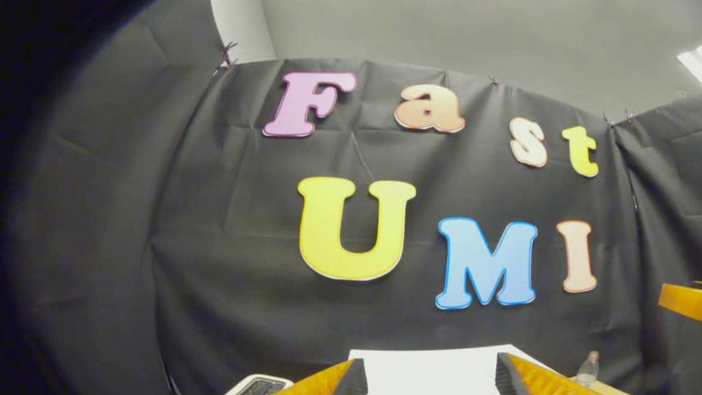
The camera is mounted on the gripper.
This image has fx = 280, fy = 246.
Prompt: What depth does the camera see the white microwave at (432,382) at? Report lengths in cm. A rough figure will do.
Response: 37cm

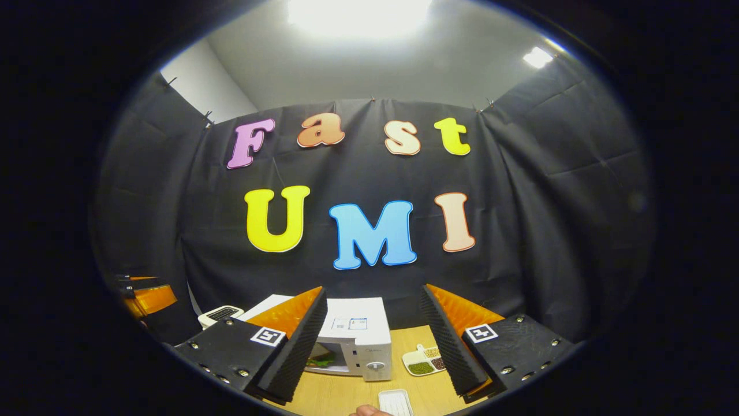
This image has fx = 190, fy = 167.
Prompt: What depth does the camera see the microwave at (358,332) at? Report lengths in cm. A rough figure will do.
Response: 35cm

